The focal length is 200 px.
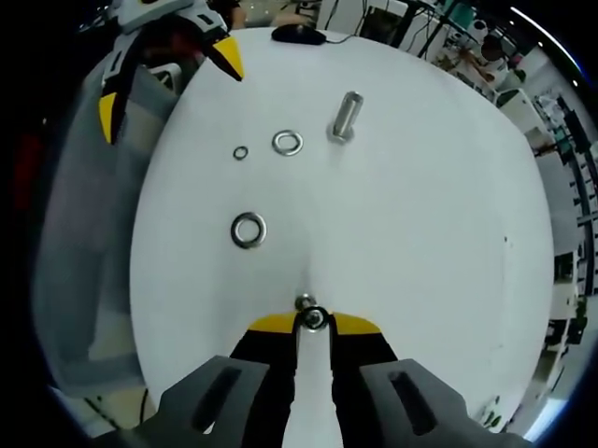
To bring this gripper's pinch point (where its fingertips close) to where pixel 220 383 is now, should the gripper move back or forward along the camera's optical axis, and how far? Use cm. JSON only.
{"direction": "back", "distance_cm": 8.2}

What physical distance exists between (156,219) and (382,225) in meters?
0.255

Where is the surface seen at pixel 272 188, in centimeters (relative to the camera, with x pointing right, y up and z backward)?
(-3.5, 4.1, -19.9)

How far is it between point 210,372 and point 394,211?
0.717 feet

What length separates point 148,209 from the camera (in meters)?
0.181

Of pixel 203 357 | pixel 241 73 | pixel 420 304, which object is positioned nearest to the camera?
pixel 241 73

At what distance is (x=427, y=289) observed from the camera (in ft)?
0.639

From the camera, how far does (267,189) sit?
19.9 centimetres

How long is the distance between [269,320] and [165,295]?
15.3cm

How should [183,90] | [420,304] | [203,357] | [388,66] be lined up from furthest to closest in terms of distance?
[388,66] > [183,90] > [420,304] > [203,357]

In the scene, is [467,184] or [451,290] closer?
[451,290]

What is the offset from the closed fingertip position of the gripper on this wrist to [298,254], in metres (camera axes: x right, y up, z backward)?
(-0.011, 0.037, -0.064)

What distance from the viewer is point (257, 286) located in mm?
179

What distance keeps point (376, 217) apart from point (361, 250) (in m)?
0.041

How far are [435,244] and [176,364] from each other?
0.343 m

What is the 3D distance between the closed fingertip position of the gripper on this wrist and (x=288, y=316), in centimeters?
3.2

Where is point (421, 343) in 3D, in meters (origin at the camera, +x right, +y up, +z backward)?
(0.141, -0.141, -0.181)

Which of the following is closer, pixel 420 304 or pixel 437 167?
pixel 420 304

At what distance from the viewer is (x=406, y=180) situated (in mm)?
219

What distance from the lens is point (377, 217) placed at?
20.4 cm

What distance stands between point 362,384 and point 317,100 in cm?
29.0

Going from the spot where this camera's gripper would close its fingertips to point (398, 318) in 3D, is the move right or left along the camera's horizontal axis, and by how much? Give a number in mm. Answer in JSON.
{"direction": "right", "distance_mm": 97}

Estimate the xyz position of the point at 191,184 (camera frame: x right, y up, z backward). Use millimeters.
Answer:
(-129, 49, -192)

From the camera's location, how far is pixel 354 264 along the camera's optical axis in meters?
0.192

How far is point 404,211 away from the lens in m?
0.210

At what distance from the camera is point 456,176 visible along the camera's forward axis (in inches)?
9.18

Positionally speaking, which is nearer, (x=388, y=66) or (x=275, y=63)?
(x=275, y=63)
